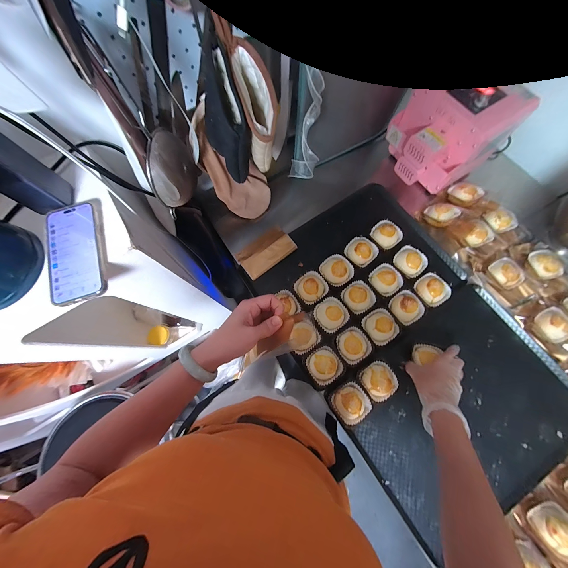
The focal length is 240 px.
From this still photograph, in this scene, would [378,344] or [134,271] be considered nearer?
[134,271]

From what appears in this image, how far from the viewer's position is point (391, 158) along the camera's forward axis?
2.342ft

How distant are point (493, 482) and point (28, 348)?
1.14 meters

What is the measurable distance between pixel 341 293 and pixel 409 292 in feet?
0.50

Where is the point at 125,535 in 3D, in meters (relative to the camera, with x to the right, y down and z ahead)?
(-0.091, 0.145, 0.138)

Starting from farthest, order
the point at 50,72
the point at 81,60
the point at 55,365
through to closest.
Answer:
1. the point at 55,365
2. the point at 50,72
3. the point at 81,60

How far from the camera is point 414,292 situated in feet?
1.81

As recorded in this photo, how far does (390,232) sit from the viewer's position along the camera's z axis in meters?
0.57

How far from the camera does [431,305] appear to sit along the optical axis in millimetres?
538

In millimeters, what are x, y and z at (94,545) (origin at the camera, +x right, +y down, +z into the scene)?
(-104, 143, 132)

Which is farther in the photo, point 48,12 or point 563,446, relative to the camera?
point 563,446

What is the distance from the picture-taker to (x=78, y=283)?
36.3cm

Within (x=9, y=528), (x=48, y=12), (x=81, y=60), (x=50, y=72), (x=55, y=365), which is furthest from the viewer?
(x=55, y=365)

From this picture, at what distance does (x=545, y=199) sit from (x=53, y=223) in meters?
1.19

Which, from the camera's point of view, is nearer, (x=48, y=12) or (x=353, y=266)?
(x=48, y=12)

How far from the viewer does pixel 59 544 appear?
0.13 meters

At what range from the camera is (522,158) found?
721mm

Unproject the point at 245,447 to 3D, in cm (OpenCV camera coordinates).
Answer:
(-3.9, 17.0, 25.0)

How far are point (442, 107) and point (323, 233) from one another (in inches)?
14.14

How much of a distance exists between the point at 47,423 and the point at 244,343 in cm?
124.3

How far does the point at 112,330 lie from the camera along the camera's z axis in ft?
2.94

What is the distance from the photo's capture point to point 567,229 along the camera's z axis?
0.56 meters

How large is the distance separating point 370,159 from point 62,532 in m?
0.92
